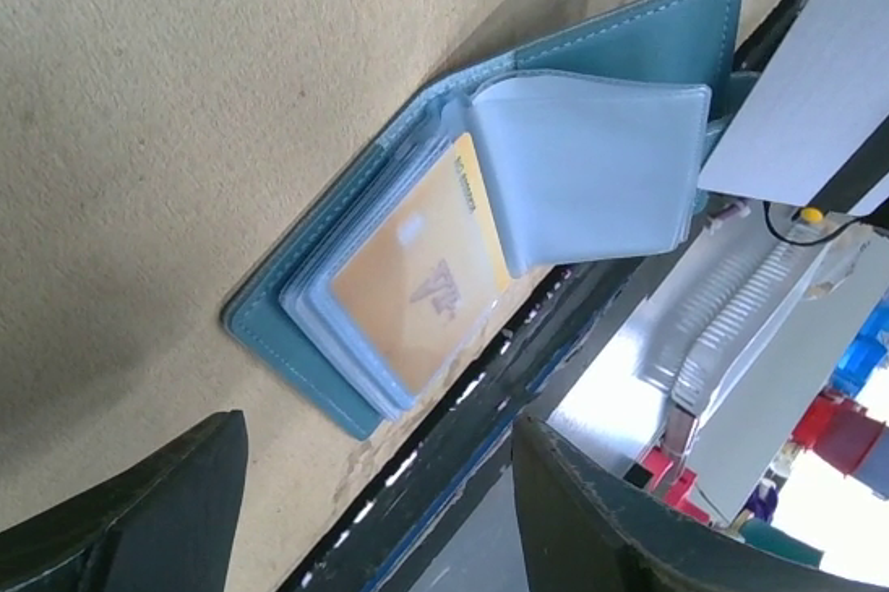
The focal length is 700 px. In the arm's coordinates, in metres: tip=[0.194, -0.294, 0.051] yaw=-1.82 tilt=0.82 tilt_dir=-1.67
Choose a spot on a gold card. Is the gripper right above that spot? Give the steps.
Gold card: at (419, 284)
Going straight down, the gripper lands at: (257, 333)
Error right in the image ~ 0.050 m
Error up in the image ~ -0.011 m, ignoring height (the point only appears above the landing spot because of the viewpoint)
Image right, in the arm's axes = (cos(yaw), sin(yaw)) = (cos(-1.82), sin(-1.82)) = (-0.247, -0.969)
Image up, in the arm's axes = (-sin(yaw), cos(yaw)) = (0.969, -0.247)
Move = error right * image right + error up * image up = 0.050 * (-0.247, -0.969) + (-0.011) * (0.969, -0.247) = (-0.023, -0.046) m
New position = tip + move = (0.194, -0.294) + (-0.023, -0.046) = (0.171, -0.340) m
Distance to move = sqrt((-0.023)**2 + (-0.046)**2) = 0.051 m
Lined up (within 0.02 m)? 0.051 >= 0.02, so no
